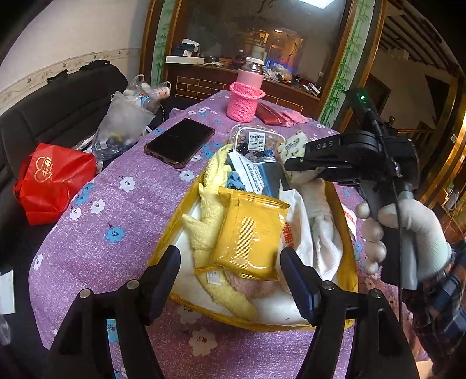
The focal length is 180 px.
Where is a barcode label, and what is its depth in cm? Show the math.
Location: (256, 140)
Edges: (256, 151), (257, 131)
Apparent size = sqrt((257 - 256)**2 + (151 - 131)**2) = 20 px
Physical size ~ 3.2 cm
Depth = focal length * physical size / apparent size = 180 * 3.2 / 20 = 28.8 cm
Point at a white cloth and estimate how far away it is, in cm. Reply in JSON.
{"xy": [320, 224], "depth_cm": 19.3}
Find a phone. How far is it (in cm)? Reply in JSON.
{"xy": [181, 143], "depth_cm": 29.8}
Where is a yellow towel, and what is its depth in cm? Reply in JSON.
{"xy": [210, 224], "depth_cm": 16.0}
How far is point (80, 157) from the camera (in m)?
0.520
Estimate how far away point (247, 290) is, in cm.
13.9
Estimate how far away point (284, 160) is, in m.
0.267
